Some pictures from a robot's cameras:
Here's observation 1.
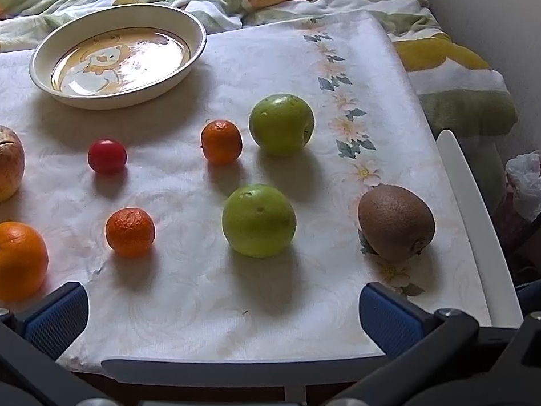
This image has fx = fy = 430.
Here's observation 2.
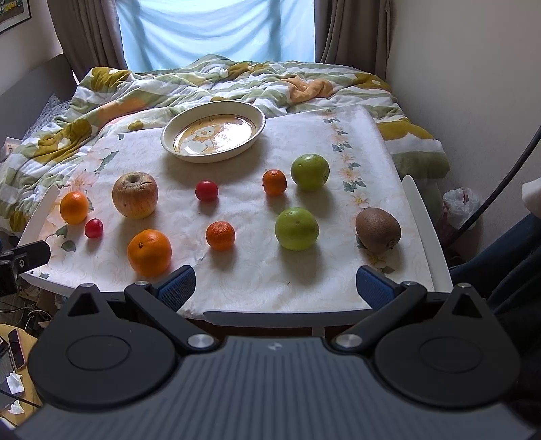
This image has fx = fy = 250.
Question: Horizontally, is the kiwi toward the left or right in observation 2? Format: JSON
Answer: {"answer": "right"}

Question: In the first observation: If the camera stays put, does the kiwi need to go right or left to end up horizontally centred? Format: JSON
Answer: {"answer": "left"}

